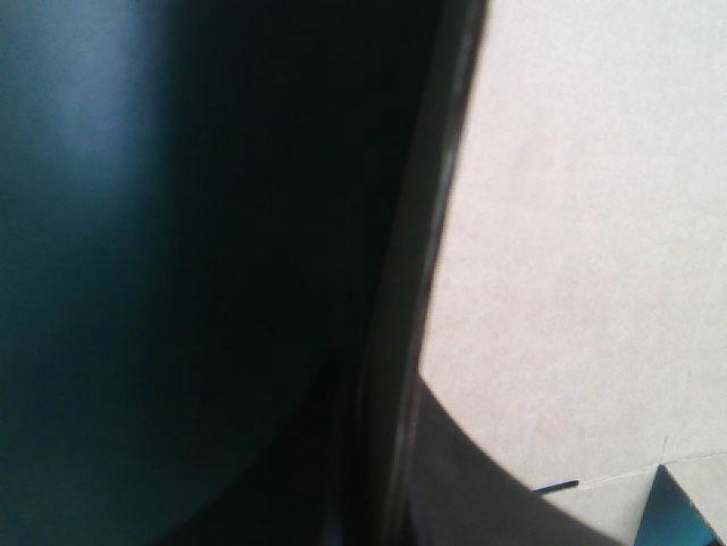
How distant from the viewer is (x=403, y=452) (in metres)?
0.078

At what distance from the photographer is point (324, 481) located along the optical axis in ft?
0.235

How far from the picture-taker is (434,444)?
81 mm

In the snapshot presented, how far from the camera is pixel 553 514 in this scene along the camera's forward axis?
63 millimetres

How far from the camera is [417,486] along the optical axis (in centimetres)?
7.0

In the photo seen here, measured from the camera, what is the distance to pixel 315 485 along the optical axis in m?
0.071

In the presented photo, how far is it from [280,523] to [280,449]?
0.061ft

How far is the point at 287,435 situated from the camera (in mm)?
85

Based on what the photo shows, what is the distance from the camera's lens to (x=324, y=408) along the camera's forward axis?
0.091 metres

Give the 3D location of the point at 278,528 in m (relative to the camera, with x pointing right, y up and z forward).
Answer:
(-0.009, -0.030, 0.061)

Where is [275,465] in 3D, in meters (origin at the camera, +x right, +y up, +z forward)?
(-0.011, -0.030, 0.076)

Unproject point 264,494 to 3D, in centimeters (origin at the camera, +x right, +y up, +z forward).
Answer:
(-1.2, -3.0, 6.9)

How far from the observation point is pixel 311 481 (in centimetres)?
7.2
